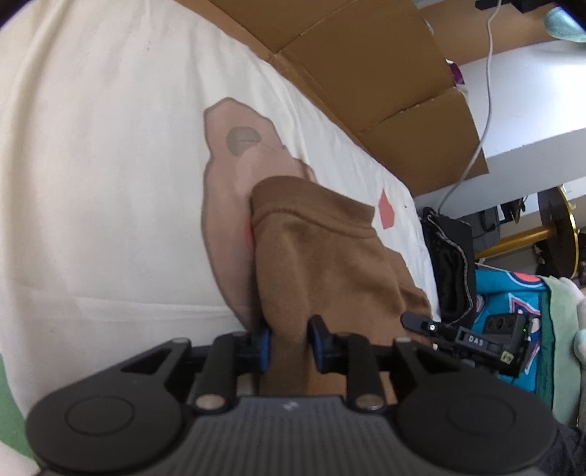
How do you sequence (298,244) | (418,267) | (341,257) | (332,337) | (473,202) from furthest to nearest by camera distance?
1. (473,202)
2. (418,267)
3. (341,257)
4. (298,244)
5. (332,337)

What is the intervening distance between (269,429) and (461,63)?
0.867 meters

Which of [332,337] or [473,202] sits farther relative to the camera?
[473,202]

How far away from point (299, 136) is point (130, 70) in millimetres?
158

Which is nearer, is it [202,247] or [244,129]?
[202,247]

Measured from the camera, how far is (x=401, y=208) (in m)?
0.454

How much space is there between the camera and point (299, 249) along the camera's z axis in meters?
0.154

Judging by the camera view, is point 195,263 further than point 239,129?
No

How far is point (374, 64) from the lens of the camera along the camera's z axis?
0.321 meters

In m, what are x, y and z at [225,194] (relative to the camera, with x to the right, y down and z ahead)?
(-0.037, -0.035, 0.145)

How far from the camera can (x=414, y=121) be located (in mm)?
401

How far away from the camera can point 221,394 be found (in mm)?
60

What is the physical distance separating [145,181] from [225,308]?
2.82 inches

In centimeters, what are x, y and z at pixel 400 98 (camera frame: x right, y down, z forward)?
(18.2, -26.6, 36.9)

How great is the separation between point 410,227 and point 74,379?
0.501m

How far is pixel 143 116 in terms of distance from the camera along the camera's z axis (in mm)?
111

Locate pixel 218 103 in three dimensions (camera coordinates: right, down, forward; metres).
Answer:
(-0.050, -0.105, 0.158)

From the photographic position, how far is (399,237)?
16.06 inches

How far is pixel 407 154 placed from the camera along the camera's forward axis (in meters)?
0.468

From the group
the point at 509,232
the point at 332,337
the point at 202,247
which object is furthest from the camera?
the point at 509,232

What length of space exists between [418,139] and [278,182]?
0.407 meters

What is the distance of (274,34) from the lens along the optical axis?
285 mm

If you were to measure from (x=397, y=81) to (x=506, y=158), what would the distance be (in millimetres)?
312
